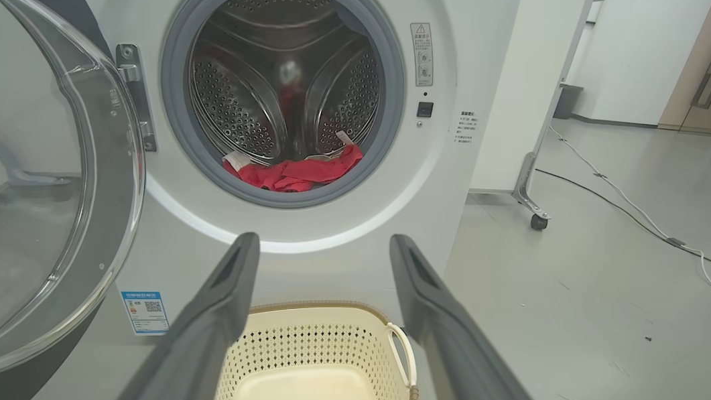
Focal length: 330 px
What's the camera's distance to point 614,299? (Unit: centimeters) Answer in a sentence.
The camera sees point 614,299 at a depth of 91.3 cm.
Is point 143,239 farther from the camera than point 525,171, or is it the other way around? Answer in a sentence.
Between point 143,239 and point 525,171, the object deeper in the scene is point 525,171.
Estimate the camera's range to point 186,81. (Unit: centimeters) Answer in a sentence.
The distance from the camera to point 186,81 comes out to 44.6 cm.
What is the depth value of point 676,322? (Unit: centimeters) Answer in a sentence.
Along the camera's viewing axis, point 676,322 is 85.6 cm out.
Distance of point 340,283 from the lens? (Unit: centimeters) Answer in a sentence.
Point 340,283 appears at a camera distance of 63.4 cm.
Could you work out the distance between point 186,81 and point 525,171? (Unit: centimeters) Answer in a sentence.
Point 525,171 lies at a distance from point 186,81 of about 123.3 cm.
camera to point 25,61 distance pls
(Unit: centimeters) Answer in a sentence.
The range from the camera to point 25,61 is 25.7 cm.
